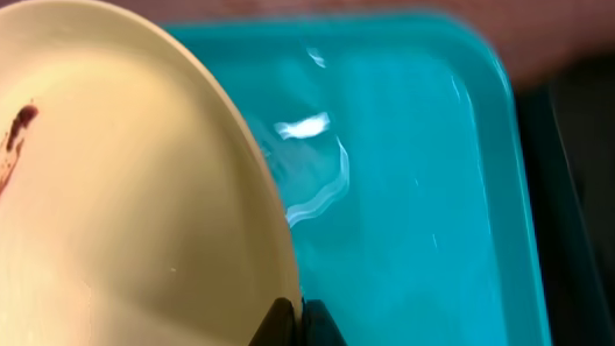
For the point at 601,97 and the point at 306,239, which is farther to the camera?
the point at 601,97

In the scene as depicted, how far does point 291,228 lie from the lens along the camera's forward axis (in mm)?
185

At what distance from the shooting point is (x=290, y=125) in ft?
0.621

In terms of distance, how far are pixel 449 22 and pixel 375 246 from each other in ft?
0.414

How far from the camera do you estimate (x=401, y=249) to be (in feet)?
0.632

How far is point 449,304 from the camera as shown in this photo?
0.637ft

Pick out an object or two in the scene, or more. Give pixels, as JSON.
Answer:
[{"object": "pale yellow-green round plate", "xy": [100, 241]}]

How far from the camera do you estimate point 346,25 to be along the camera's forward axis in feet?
0.652

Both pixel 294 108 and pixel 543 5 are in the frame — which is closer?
pixel 294 108

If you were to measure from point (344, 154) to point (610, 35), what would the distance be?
0.585 ft

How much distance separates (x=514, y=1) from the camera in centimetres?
21.8

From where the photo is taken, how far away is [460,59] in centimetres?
20.5

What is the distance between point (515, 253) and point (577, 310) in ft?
0.145

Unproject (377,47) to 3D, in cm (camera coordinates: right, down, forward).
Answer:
(3.7, -6.6, 20.0)

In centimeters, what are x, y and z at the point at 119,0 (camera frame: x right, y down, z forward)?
(-9.2, -8.4, 18.4)

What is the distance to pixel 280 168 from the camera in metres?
0.187

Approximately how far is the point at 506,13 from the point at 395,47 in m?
0.071
